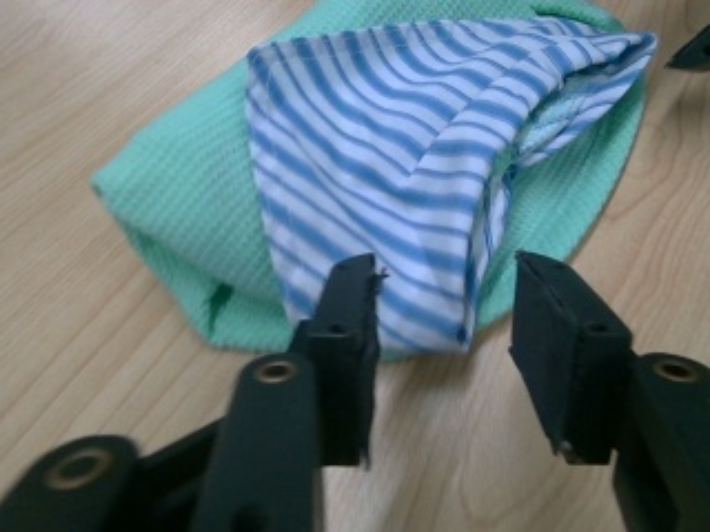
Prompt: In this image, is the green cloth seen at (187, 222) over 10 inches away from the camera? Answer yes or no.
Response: no

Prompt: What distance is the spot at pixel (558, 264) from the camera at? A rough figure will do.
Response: approx. 4 inches

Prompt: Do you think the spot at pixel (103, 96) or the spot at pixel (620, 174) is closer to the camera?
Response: the spot at pixel (620, 174)

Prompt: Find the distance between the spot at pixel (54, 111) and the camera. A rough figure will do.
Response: approx. 8 inches

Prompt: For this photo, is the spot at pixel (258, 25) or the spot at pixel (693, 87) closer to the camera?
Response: the spot at pixel (693, 87)

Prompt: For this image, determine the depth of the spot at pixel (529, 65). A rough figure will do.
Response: approx. 6 inches

